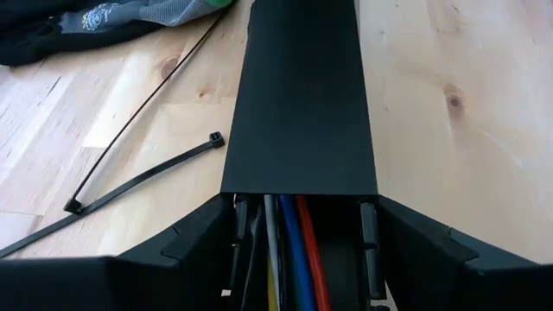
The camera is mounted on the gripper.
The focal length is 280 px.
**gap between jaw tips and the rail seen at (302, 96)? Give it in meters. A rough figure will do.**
0.04 meters

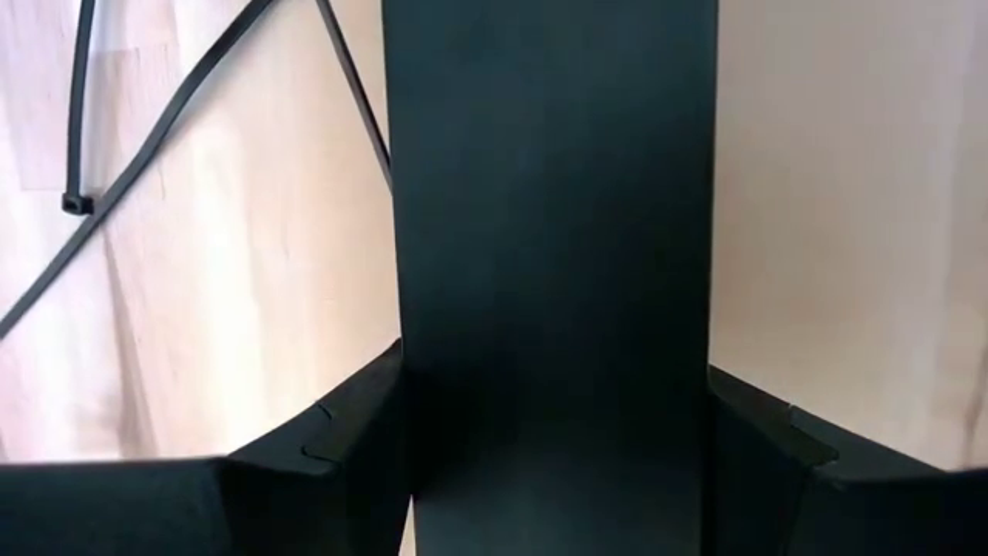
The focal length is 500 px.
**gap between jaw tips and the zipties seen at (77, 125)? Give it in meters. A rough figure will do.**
0.19 meters

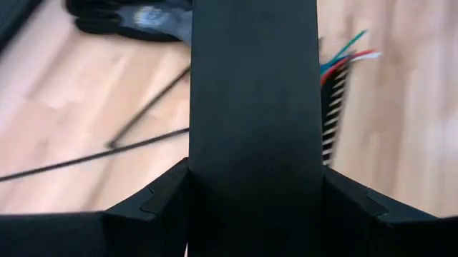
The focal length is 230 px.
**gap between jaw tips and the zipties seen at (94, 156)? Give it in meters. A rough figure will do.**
0.23 meters

